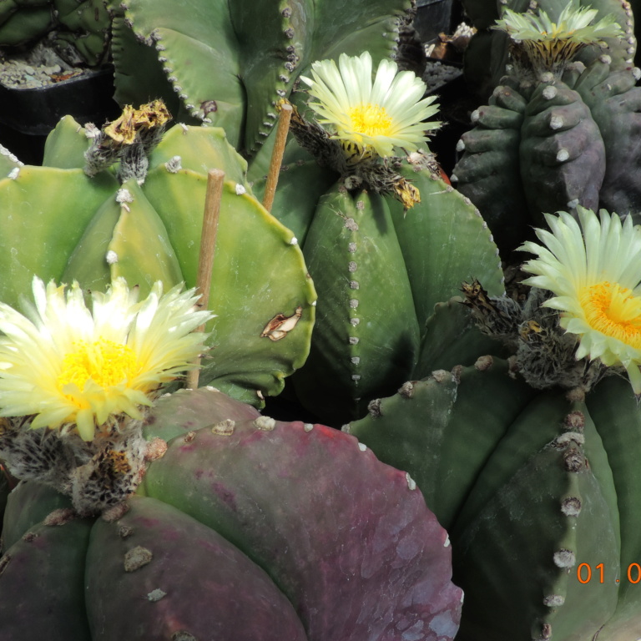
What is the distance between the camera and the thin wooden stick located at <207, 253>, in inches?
11.5 in
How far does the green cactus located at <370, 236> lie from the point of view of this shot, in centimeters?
36.6 cm
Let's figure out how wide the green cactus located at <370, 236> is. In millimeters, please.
73 mm
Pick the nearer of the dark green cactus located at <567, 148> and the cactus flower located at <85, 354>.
the cactus flower
